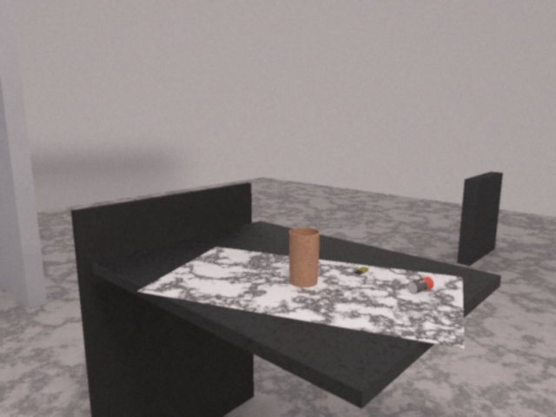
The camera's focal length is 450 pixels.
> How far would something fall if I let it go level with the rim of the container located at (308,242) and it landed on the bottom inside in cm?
10.9
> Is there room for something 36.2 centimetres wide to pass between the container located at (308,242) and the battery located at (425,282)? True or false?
False.
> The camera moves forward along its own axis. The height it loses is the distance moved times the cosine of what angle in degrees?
78
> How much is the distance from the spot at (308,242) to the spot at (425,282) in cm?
24.6
